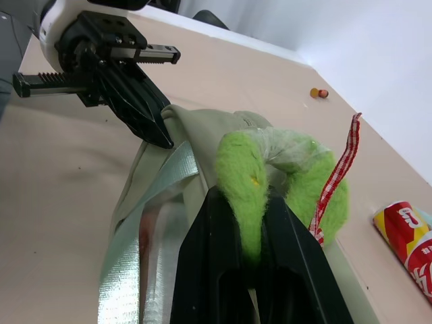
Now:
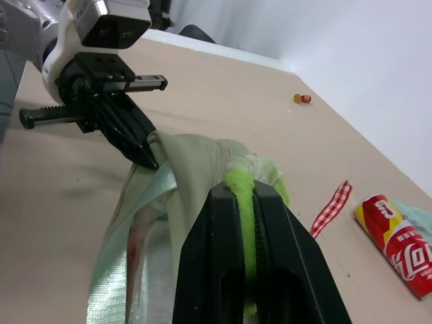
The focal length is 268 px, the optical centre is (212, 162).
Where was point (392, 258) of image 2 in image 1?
[415, 271]
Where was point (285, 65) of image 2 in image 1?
[302, 57]
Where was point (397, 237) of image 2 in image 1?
[423, 250]
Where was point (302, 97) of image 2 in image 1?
[319, 92]
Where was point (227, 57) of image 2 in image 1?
[243, 44]
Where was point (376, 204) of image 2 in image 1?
[399, 211]
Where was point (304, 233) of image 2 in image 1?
on the gripper
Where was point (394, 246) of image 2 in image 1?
[418, 259]
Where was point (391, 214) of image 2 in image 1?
[416, 223]
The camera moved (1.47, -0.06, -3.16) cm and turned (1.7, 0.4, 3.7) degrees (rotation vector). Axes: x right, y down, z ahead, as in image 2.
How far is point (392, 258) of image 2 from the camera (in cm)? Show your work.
In image 1: (415, 271)
Lens distortion: small
Without the rotation = (415, 271) rotated by (-1.7, -0.4, -3.7) degrees = (421, 266)
Parallax in x = 421 − 392 = 29 px
Pixels from centre = 421 − 212 = 209 px
Depth = (focal length × move right − pixels from centre × move ahead) / parallax = (268 × 1.47 − 209 × (-3.16)) / 29 = (393.96 − (-660.44)) / 29 = 1054.4 / 29 = 36.4 cm
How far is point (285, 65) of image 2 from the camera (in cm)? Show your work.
In image 1: (302, 57)
Lens distortion: small
Without the rotation = (302, 57) rotated by (-1.7, -0.4, -3.7) degrees = (292, 61)
Parallax in x = 292 − 285 = 7 px, too small to triangulate
Depth by eye ≈ 92.9 cm
